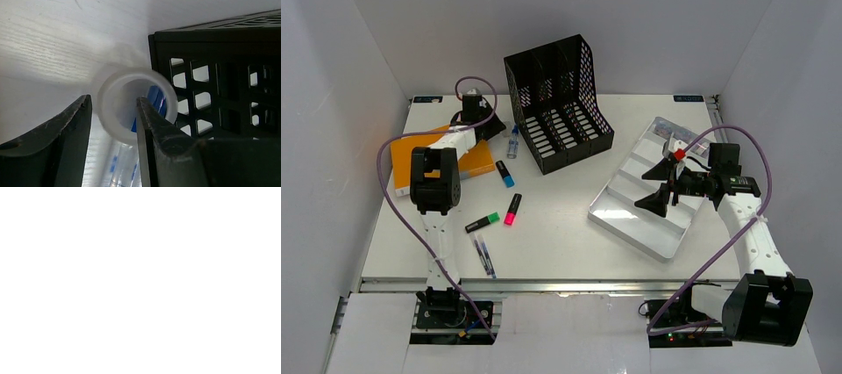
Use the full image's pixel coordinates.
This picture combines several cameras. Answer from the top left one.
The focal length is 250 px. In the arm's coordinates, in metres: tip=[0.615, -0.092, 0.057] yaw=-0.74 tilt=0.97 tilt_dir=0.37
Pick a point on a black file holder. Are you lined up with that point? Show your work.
Black file holder: at (252, 84)
Where the gripper would land if it went straight down: (93, 96)
Offset right in the picture ~ 0.061 m
Offset up in the picture ~ 0.011 m
Picture right, in the arm's axes = (cos(yaw), sin(yaw)) = (cos(-0.74), sin(-0.74)) = (0.738, -0.674)
Picture up, in the arm's axes = (-sin(yaw), cos(yaw)) = (0.674, 0.738)
Move = offset right * picture right + offset up * picture up = 0.061 * (0.738, -0.674) + 0.011 * (0.674, 0.738) = (0.052, -0.033) m
Goal = tip + move = (0.615, -0.092) + (0.052, -0.033) = (0.667, -0.125) m
Distance to move = sqrt(0.052**2 + (-0.033)**2) = 0.062 m
Lined up (within 0.02 m)? 0.062 >= 0.02, so no
